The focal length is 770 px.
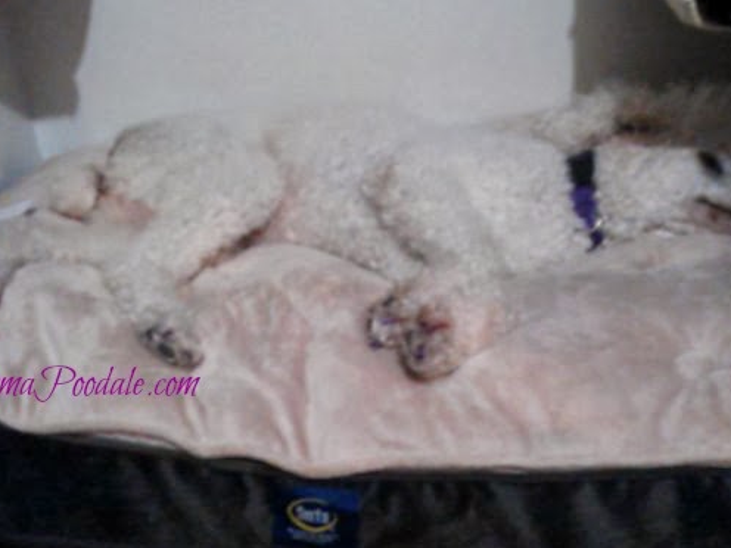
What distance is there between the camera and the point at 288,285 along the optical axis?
1.18 m

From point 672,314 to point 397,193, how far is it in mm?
466

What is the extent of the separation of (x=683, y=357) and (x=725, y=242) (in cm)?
36

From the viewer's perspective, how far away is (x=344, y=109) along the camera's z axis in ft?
5.00

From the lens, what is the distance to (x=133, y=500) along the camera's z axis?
3.49 feet

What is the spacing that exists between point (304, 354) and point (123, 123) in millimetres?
950

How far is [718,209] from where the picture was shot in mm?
1326

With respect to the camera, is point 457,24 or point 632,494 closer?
point 632,494

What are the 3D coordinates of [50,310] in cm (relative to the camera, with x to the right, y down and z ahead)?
(-46, 5, 115)

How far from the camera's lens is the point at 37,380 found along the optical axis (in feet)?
3.51

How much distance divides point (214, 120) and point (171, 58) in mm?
274

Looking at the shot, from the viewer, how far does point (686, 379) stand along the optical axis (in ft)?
3.36

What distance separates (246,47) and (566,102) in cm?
69

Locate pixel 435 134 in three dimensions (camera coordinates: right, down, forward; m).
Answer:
(0.13, -0.26, 1.43)

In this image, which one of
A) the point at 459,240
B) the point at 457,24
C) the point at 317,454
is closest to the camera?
the point at 317,454

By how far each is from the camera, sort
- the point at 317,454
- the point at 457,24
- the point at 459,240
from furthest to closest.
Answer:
the point at 457,24, the point at 459,240, the point at 317,454

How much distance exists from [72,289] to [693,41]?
1.29m

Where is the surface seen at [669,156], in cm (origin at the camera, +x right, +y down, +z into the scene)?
(52, -20, 131)

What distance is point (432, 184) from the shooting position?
4.14 ft

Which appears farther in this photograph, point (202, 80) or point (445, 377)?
point (202, 80)

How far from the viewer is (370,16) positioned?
161 centimetres

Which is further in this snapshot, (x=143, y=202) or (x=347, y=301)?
(x=143, y=202)

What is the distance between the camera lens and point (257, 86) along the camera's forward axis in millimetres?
1712
